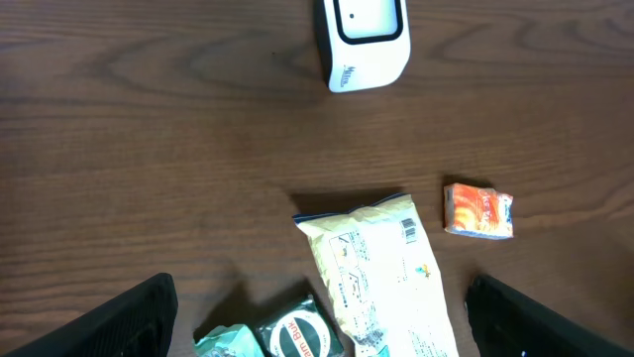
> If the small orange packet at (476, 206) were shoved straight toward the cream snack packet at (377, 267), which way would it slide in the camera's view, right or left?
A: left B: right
A: left
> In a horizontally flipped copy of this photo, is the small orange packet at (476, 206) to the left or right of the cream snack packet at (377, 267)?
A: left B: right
A: left
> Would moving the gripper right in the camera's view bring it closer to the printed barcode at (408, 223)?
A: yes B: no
A: yes
